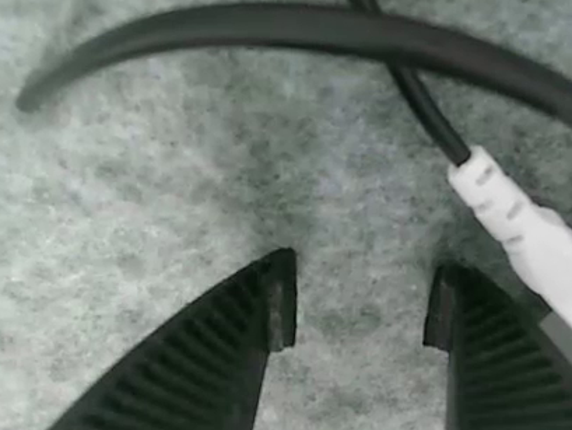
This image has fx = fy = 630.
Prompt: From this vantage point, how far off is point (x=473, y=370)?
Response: ~9.5 cm

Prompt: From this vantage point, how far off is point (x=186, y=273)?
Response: ~13.1 cm

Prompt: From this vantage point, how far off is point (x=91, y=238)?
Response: ~12.8 cm

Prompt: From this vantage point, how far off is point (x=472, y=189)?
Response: ~10.1 cm

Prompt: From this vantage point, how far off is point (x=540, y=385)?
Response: ~9.0 cm

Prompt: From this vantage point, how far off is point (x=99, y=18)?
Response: ~10.2 cm

